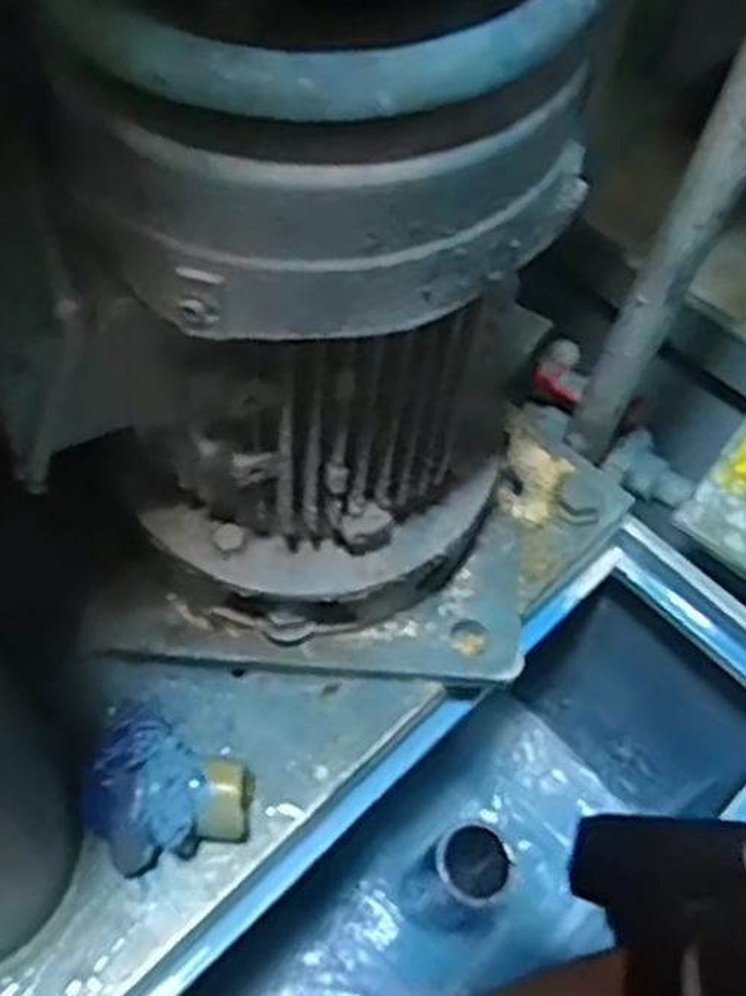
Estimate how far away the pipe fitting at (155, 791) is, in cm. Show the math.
Endpoints: (139, 704), (139, 877)
Physical size ≈ 7.8 cm
Apparent size = 877 - 704 = 173 px
Focal length ≈ 990 px
Depth = focal length * physical size / apparent size = 990 * 7.8 / 173 = 44.6 cm
